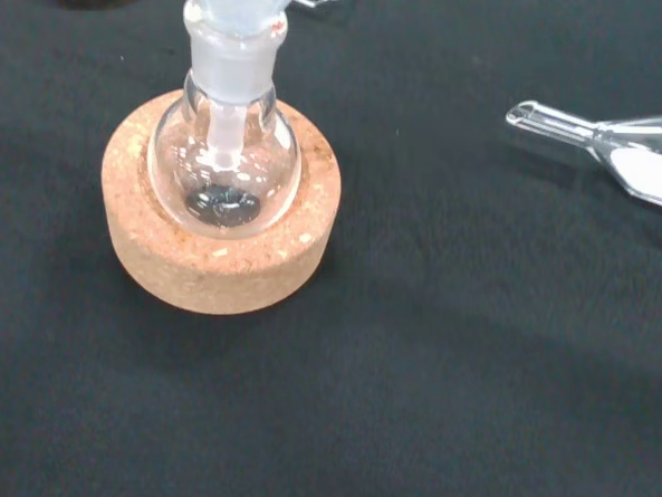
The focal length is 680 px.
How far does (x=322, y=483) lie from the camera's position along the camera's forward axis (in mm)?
210

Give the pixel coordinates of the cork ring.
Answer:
(219,255)

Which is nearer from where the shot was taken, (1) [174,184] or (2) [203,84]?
(2) [203,84]

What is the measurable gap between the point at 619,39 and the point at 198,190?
25.4 centimetres

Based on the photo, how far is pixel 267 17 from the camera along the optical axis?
174mm

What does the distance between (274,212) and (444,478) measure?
0.331 feet

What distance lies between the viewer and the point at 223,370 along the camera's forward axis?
0.223m

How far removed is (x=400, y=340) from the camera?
0.791 ft

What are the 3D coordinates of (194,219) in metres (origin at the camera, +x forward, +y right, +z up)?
(0.215, -0.043, 0.009)

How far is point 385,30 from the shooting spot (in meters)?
0.327

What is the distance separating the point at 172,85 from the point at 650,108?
22.4 centimetres

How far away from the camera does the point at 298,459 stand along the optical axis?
213 mm

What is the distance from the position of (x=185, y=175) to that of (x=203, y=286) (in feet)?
0.116

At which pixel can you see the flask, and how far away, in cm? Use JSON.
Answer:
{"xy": [226, 165], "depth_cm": 20.9}

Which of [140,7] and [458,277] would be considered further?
[140,7]

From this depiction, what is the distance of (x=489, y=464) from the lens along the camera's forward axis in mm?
223

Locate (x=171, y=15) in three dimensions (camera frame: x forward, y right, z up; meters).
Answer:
(0.305, -0.071, 0.104)

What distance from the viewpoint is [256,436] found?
21.4cm

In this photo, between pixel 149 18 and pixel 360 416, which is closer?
pixel 360 416
